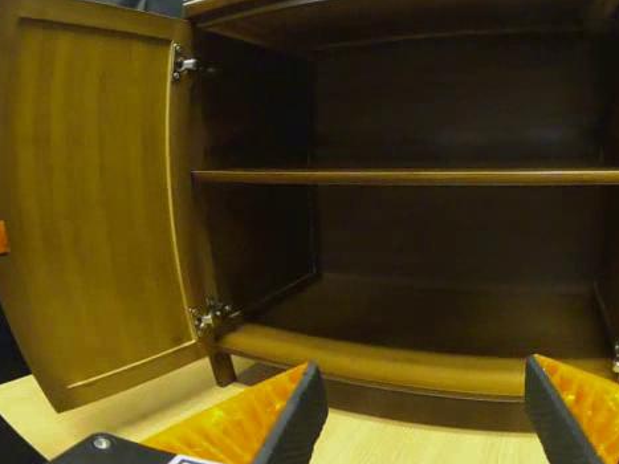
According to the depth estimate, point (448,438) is 47 centimeters from the camera.
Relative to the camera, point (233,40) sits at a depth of 58 centimeters.
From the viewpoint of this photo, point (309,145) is 80 centimeters away.
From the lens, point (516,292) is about 70 centimeters away.
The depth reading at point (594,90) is 54 centimeters.
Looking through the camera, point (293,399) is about 14 centimeters away.
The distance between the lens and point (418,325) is 63 centimeters.
